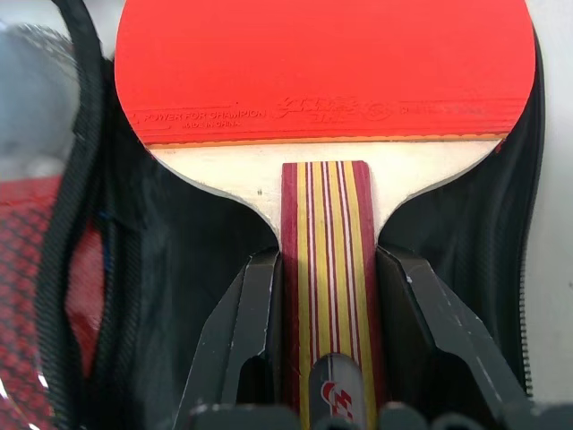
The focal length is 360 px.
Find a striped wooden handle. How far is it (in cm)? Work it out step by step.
Position in the image: (327, 227)
Edge pixels: (285, 297), (377, 294)
Size in the image = √((377 - 285)² + (297 - 294)²) = 92 px
Physical size ≈ 2.2 cm
Distance from the camera = focal length · physical size / size in the image = 360 · 2.2 / 92 = 8.6 cm
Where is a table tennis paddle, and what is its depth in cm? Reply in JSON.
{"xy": [317, 112], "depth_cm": 11.2}
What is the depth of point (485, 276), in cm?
11.4
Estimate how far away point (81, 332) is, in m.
0.111
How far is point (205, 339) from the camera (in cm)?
6.2
